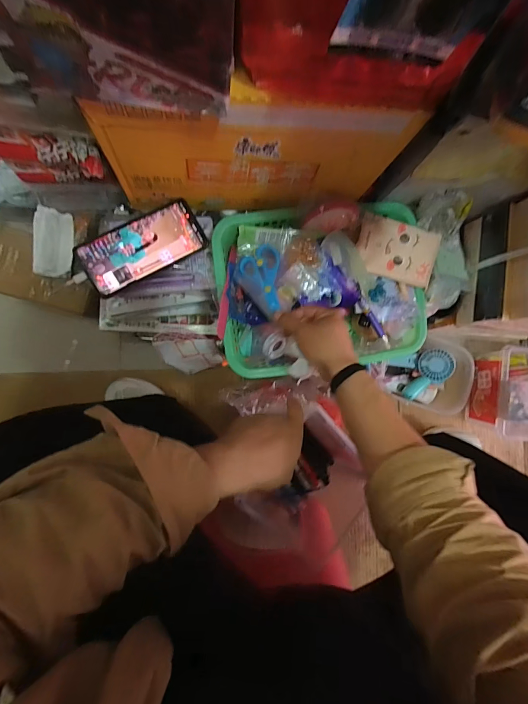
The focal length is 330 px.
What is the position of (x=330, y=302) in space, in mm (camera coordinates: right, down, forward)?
(98, -73, 493)

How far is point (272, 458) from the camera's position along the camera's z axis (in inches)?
12.59

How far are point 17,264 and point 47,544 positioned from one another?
0.577m

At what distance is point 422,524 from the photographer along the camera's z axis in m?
0.281

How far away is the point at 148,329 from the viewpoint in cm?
61.5

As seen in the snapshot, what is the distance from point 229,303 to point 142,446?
0.865 feet

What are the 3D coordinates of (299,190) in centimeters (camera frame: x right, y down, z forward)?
(4.8, -21.7, 44.7)

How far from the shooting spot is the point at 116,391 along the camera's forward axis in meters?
0.618

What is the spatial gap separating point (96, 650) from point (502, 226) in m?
0.655

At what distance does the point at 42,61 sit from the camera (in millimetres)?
240

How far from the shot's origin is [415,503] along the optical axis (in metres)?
0.290

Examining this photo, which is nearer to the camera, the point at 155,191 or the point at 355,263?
the point at 155,191

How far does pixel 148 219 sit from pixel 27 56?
218 mm

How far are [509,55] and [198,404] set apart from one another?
664mm

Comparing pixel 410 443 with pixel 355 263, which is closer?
pixel 410 443

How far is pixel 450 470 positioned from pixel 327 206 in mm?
367

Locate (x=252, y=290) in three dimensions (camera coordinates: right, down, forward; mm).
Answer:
(-15, -86, 468)

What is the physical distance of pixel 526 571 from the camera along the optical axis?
240 millimetres

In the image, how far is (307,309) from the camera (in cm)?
44.9

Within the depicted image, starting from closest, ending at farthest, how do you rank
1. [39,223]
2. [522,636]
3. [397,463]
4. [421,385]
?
[522,636] → [397,463] → [39,223] → [421,385]

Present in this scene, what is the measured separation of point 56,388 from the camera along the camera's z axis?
692mm

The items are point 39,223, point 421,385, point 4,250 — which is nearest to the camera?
point 39,223
